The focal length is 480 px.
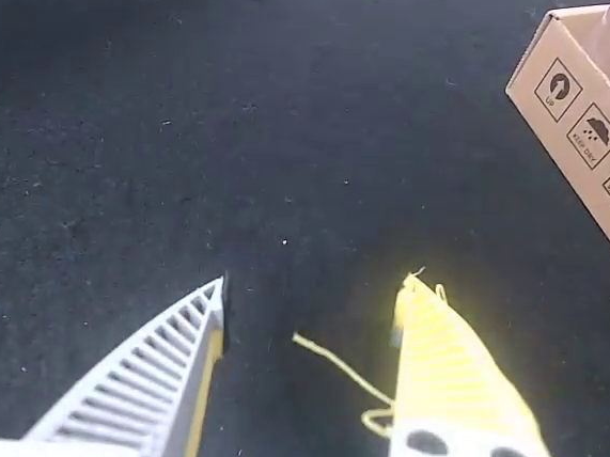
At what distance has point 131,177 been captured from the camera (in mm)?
244

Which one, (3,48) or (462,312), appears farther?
(3,48)

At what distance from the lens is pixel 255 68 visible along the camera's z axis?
0.994 feet

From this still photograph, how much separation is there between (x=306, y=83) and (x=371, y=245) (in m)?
0.121

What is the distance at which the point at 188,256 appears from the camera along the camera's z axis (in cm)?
22.0

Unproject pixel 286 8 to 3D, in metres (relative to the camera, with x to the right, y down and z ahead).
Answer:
(-0.013, -0.157, 0.346)

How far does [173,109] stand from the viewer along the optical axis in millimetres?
275

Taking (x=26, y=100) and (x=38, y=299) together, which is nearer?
(x=38, y=299)

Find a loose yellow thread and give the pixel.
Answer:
(345,366)

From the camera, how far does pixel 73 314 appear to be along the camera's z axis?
0.653ft

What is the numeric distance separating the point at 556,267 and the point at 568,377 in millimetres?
54

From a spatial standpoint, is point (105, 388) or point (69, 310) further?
point (69, 310)

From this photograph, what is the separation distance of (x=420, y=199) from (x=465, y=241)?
1.22 inches

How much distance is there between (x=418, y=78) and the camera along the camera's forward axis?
0.311m

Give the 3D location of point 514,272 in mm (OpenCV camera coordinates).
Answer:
(97, 20, 231)

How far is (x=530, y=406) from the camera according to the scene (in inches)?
7.67

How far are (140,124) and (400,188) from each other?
0.146 m

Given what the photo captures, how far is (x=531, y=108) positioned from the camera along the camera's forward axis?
11.19 inches
